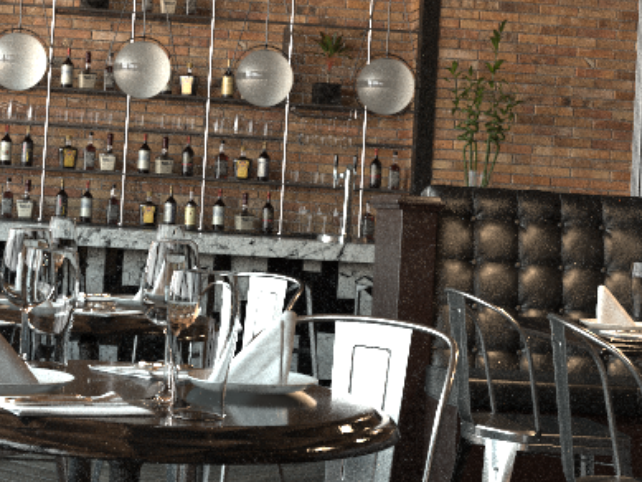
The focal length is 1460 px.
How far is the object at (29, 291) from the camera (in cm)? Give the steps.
Endpoints: (29, 230), (29, 359)
Physical size ≈ 21.9 cm
Size in the image = 359 - 230 = 129 px
Distance = focal length × physical size / size in the image = 1460 × 21.9 / 129 = 247.9 cm
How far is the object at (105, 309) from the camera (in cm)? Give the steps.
Endpoints: (75, 310), (143, 307)
Physical size ≈ 18.4 cm
Size in the image = √((143 - 75)² + (310 - 307)²) = 68 px
Distance = focal length × physical size / size in the image = 1460 × 18.4 / 68 = 395.1 cm
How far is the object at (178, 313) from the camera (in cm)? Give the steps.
Endpoints: (179, 240), (162, 410)
Physical size ≈ 26.0 cm
Size in the image = √((179 - 162)² + (410 - 240)²) = 171 px
Distance = focal length × physical size / size in the image = 1460 × 26.0 / 171 = 222.0 cm
